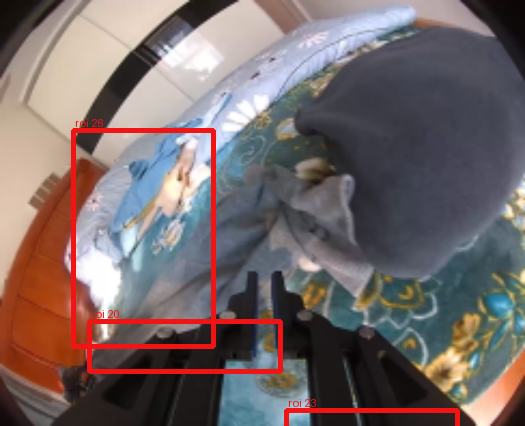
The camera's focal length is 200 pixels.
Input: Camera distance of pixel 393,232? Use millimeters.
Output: 104 millimeters
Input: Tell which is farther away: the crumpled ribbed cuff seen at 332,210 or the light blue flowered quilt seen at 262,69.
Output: the light blue flowered quilt
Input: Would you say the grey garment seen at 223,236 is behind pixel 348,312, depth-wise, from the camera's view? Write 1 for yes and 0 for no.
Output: 1
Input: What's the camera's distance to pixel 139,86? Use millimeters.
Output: 1178 millimeters
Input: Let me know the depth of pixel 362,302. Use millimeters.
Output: 152 millimeters
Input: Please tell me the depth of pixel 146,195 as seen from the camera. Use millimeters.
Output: 556 millimeters
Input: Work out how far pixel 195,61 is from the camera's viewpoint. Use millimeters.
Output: 1206 millimeters
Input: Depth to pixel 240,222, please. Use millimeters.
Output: 213 millimeters
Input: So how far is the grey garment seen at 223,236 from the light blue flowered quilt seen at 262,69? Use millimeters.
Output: 575 millimeters
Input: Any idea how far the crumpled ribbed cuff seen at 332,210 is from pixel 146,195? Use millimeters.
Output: 596 millimeters
